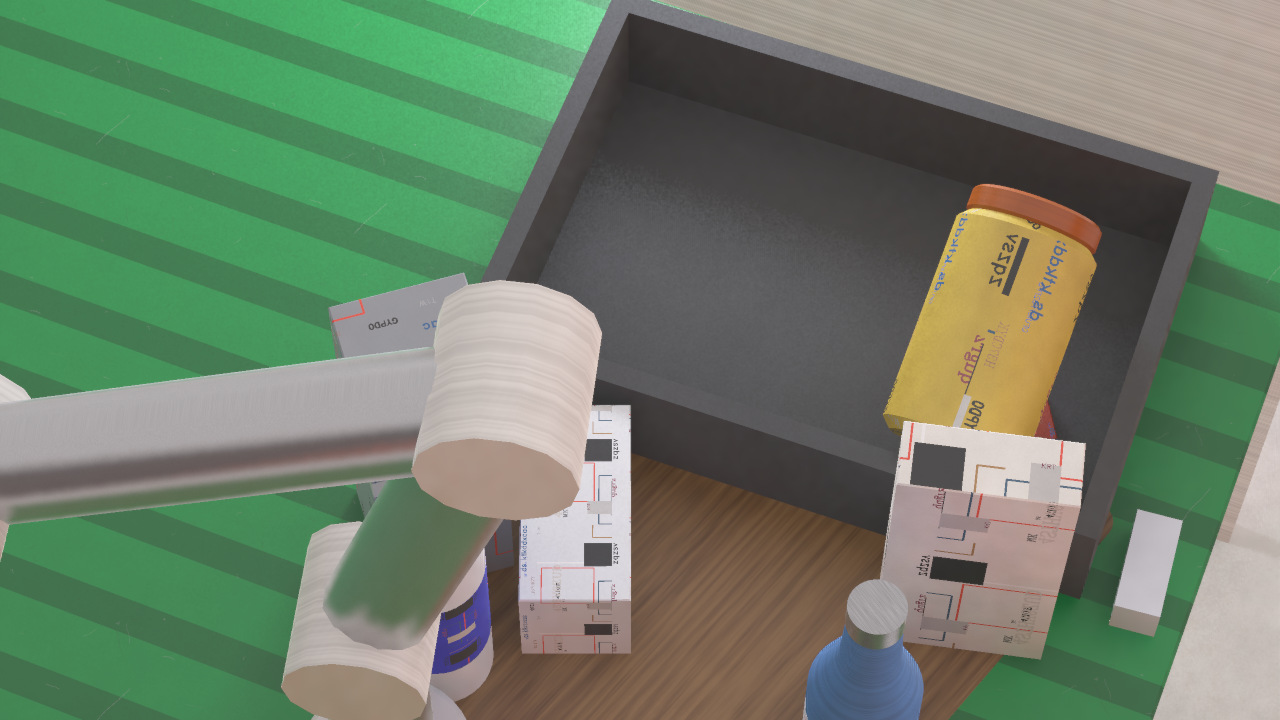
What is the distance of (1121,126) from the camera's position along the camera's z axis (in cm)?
224.0

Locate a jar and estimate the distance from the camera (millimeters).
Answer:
(996,315), 1769 millimeters

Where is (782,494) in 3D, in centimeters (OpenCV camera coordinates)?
(8.2, 7.8, 185.1)

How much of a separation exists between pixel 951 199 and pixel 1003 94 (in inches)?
12.63

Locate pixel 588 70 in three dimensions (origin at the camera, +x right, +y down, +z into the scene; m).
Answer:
(-0.031, -0.174, 1.922)

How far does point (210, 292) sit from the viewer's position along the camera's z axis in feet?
6.33

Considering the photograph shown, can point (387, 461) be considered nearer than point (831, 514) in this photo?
Yes

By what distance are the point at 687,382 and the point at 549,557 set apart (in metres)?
0.18

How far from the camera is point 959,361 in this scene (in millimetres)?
1769

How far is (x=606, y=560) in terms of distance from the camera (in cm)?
176.2

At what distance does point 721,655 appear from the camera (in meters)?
1.81

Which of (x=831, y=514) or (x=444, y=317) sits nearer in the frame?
(x=444, y=317)

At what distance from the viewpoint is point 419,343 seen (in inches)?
65.82

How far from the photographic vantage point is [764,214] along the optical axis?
1956 millimetres

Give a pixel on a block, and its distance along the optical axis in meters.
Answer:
[1145, 573], 1.808 meters

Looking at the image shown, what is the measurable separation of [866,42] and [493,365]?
3.190 feet

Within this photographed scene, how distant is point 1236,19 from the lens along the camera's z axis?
2.10m

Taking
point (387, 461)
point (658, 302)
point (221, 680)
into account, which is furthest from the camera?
point (658, 302)

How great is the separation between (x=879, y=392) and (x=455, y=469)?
1.881ft
